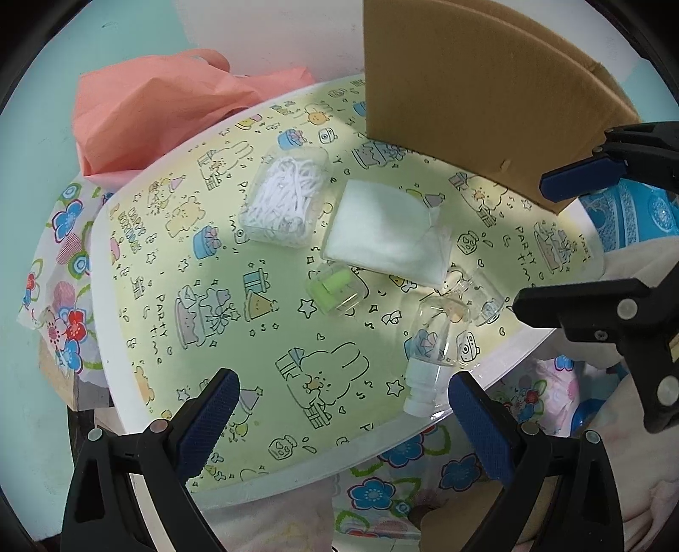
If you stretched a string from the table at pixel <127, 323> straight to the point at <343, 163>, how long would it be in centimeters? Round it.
approximately 27 centimetres

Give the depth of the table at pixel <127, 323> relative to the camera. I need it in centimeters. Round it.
approximately 20 centimetres

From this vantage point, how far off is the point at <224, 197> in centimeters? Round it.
approximately 23 centimetres

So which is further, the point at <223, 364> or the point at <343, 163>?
the point at <343, 163>

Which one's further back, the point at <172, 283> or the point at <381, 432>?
the point at <172, 283>

